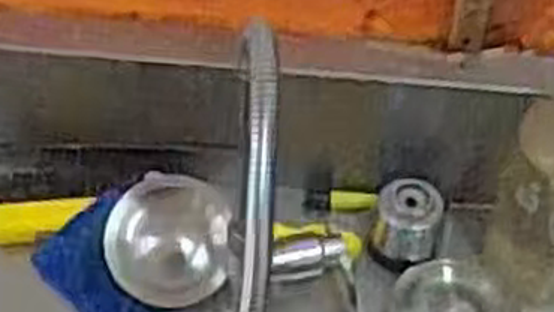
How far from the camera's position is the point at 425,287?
0.71 meters

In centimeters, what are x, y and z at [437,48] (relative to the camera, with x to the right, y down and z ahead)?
(10.0, -6.7, 70.9)

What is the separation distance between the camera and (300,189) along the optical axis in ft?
2.60

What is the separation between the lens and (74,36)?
756 millimetres

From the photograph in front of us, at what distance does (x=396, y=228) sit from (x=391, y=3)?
0.14 metres

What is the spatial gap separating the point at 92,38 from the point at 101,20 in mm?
13

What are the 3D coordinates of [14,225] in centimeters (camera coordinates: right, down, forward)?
(-17.7, 4.7, 75.6)

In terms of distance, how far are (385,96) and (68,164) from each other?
22.4 cm

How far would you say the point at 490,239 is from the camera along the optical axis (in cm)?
73.4

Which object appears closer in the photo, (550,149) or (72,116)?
(550,149)

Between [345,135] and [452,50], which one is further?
[345,135]

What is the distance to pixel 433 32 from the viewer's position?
2.305 ft

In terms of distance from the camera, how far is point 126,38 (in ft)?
2.47

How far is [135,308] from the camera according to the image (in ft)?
2.42

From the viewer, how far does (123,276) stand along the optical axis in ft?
2.41

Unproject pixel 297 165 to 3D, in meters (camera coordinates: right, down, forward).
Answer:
(0.014, 0.007, 0.792)

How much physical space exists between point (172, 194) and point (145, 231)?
0.100 ft

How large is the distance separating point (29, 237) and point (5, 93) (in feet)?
0.32

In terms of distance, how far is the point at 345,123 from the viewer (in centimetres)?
78.5

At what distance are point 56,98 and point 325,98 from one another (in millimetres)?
185
